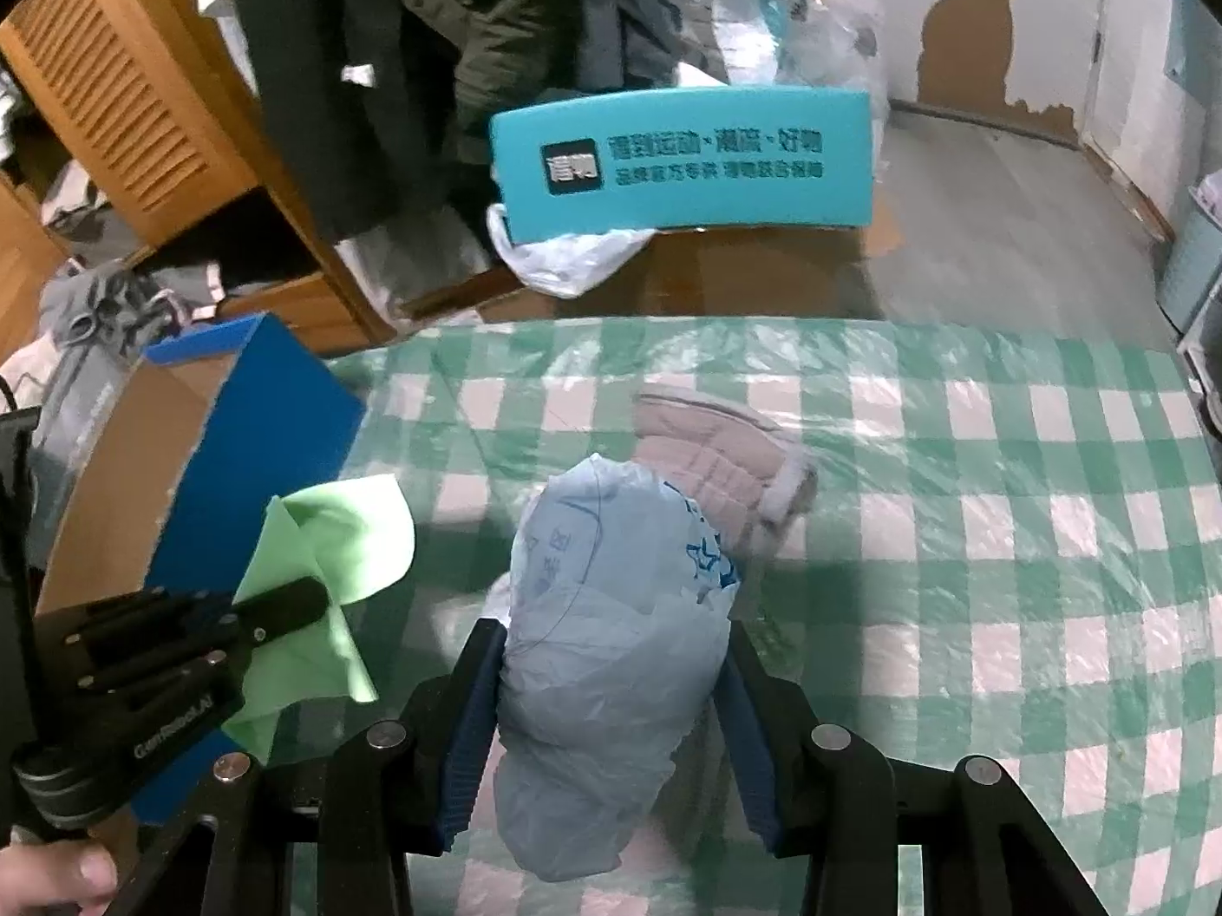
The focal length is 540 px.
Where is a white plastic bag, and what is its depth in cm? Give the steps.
Position in the image: (623, 584)
Edges: (505, 655), (708, 692)
Apparent size = √((708 - 505)² + (692 - 655)²) = 206 px
True size ≈ 4.1 cm
Depth = focal length × true size / apparent size = 540 × 4.1 / 206 = 10.7 cm
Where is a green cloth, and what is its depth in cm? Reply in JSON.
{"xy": [349, 533], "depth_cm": 20.7}
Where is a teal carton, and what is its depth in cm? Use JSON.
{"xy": [724, 153], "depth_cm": 38.8}
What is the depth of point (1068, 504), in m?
0.219
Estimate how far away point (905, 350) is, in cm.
27.0
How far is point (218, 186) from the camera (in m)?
0.559
